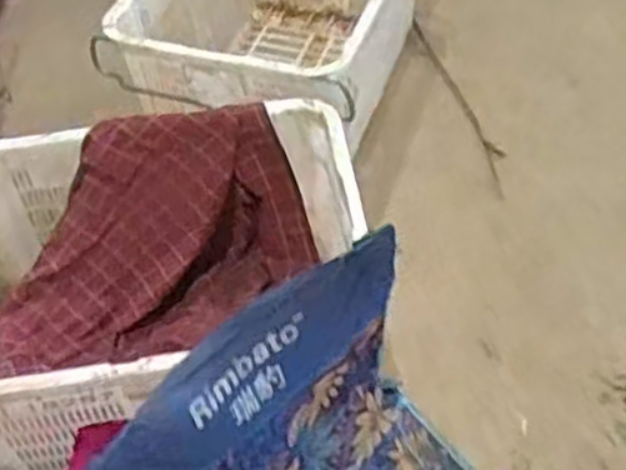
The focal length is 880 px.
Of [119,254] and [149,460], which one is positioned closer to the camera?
[149,460]

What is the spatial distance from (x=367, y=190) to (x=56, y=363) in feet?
2.119

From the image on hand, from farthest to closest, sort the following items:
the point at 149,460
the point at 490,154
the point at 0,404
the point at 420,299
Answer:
the point at 490,154 > the point at 420,299 > the point at 0,404 > the point at 149,460

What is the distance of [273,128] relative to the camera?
1.389 m

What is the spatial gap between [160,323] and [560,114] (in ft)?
2.900

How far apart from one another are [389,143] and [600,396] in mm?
645

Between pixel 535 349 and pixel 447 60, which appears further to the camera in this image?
pixel 447 60

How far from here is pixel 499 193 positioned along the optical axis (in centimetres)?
166.4

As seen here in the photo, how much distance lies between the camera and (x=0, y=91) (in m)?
1.884

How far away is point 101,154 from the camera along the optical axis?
1.377m

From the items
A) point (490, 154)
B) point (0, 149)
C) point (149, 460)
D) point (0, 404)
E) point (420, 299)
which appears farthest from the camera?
point (490, 154)

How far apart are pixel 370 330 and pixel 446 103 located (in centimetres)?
97.1

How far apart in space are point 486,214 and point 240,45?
2.328ft

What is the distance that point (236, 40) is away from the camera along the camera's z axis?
1.992 m

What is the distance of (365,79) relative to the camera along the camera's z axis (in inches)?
67.89

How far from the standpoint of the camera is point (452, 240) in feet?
5.269

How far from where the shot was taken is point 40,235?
1486mm

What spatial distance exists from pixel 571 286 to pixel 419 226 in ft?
0.967

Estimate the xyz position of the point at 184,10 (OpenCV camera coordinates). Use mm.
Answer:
(-255, -444, 1746)

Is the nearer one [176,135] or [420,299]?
[176,135]

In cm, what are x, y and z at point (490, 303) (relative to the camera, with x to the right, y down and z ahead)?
(30.7, 11.8, 151.2)

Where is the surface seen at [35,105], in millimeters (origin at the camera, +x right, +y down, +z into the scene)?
(-711, -331, 2269)

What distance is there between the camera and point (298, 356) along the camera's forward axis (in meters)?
0.875
